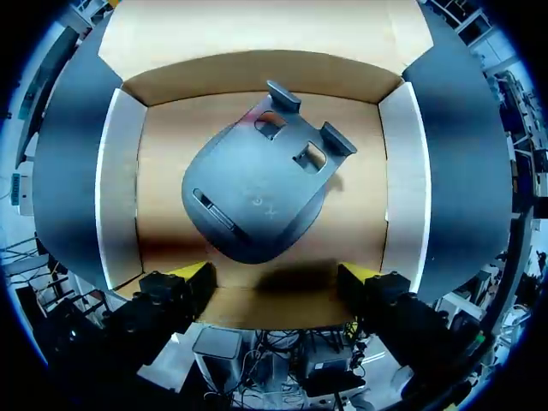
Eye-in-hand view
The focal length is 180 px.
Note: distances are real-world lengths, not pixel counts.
The direct distance between the spot at pixel 320,301 and the spot at pixel 233,140 works out to one hundred two millimetres.
Relative to the camera, the spot at pixel 233,140 sits at a depth of eighty-six millimetres.
Between the spot at pixel 293,265 and the spot at pixel 217,52, the one that lies farther from the camera is the spot at pixel 293,265.
